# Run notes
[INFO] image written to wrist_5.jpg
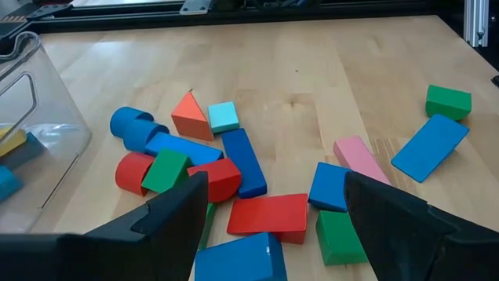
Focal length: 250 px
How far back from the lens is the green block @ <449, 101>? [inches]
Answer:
Estimated at 9.8 inches.
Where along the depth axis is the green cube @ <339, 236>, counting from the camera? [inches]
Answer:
It's 6.6 inches away.
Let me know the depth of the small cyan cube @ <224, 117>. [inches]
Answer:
About 10.4 inches from the camera.
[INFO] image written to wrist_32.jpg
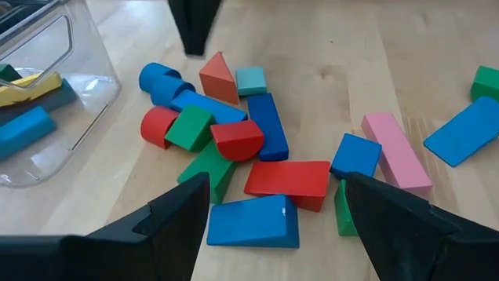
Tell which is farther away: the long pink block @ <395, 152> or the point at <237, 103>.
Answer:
That's the point at <237, 103>.
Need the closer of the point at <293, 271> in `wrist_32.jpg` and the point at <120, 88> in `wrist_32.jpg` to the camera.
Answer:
The nearer one is the point at <293, 271> in `wrist_32.jpg`.
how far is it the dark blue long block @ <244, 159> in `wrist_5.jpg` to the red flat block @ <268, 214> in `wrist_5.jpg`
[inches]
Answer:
Just about 2.3 inches.
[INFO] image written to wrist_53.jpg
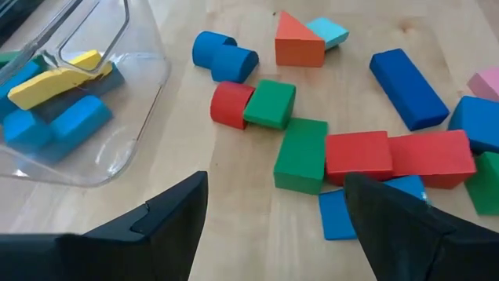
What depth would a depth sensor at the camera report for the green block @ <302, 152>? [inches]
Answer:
The depth is 6.5 inches.
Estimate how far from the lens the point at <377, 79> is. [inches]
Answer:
Around 8.3 inches.
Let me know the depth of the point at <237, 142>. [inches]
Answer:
7.8 inches, roughly.
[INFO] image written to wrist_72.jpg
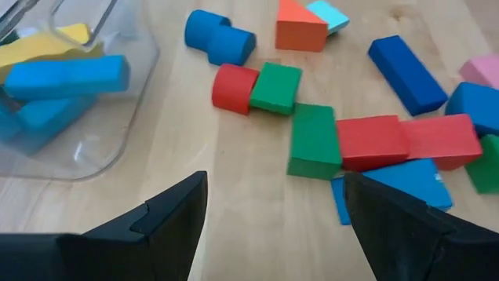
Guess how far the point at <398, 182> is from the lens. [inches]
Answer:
I'd estimate 5.8 inches.
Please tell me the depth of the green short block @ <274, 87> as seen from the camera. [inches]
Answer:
7.1 inches or so.
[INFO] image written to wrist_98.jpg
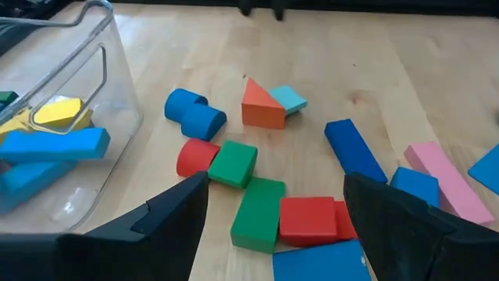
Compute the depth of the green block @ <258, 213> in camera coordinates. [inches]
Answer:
I'd say 7.1 inches.
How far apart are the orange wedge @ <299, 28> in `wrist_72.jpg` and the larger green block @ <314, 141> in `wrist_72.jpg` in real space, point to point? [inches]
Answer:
4.1 inches
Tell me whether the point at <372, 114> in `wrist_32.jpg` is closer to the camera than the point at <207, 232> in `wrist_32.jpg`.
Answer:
no
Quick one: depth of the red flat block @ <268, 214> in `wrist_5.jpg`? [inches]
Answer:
Close to 7.5 inches.
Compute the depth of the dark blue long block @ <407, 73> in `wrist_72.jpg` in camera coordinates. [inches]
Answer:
7.6 inches or so.
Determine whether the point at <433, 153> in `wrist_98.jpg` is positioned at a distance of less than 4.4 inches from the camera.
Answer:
no
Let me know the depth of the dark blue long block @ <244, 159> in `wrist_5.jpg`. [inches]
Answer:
It's about 9.0 inches away.
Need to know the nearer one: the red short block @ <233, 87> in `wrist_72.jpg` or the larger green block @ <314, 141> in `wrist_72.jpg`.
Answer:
The larger green block is nearer.
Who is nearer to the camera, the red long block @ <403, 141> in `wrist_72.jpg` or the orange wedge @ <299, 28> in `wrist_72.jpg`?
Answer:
The red long block sits closer.
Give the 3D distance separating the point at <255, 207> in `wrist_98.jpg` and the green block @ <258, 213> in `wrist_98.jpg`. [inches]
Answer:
I'd say 0.2 inches.
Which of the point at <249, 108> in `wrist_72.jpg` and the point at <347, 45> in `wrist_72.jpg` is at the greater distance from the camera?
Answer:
The point at <347, 45> in `wrist_72.jpg`, by depth.
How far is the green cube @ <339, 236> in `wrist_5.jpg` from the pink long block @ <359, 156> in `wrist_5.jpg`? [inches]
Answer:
My estimate is 3.2 inches.
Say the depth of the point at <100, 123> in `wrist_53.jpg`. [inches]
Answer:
I'd say 8.7 inches.
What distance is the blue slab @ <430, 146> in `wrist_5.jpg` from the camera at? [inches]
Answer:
The depth is 8.8 inches.
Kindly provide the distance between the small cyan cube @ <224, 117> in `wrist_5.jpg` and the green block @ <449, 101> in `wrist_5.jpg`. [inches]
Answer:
8.9 inches or so.
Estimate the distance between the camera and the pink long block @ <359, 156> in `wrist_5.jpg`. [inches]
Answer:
Roughly 8.7 inches.
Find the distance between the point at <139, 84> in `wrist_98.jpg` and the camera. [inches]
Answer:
Its depth is about 12.0 inches.
